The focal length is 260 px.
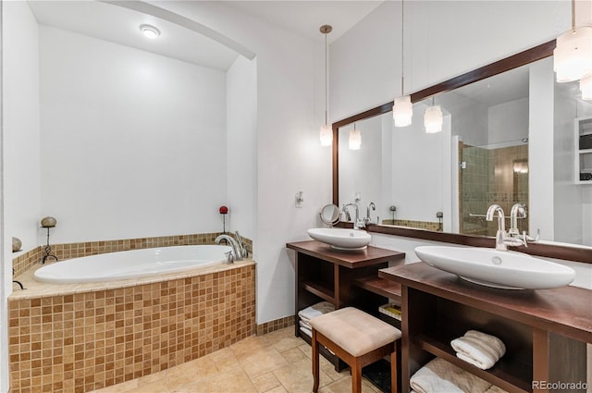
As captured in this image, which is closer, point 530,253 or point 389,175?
point 530,253

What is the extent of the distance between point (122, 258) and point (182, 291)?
122 cm

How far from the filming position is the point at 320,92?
2760 millimetres

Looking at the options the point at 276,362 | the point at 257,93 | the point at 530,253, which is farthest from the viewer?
the point at 257,93

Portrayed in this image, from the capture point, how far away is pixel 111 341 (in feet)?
5.72

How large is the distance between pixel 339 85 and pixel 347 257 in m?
1.75

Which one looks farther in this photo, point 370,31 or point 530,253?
point 370,31

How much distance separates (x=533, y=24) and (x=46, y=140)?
149 inches

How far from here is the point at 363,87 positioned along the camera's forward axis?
2.38 m

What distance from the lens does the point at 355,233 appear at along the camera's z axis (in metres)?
2.31

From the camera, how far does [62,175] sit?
254cm

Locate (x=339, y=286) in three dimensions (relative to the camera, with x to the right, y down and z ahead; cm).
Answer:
(32, 65, 190)

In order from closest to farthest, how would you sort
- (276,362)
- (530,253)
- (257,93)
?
(530,253)
(276,362)
(257,93)

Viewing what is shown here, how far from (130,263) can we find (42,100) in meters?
1.76

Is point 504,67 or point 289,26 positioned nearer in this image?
point 504,67

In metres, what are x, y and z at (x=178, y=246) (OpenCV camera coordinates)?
(-1.38, 0.58, 3.04)

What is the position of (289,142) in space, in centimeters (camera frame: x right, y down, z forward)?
(-7, -53, 256)

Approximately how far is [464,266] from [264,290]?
5.72 ft

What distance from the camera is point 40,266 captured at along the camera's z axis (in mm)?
2223

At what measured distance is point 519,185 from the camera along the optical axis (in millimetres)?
1463

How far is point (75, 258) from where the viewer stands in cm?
253

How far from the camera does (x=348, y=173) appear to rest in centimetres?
264

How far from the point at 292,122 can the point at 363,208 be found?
1084mm
